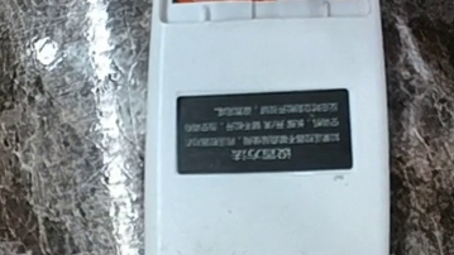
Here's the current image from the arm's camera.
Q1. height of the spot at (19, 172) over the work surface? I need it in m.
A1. around 0.000 metres

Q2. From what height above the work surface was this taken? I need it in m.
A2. around 0.107 metres

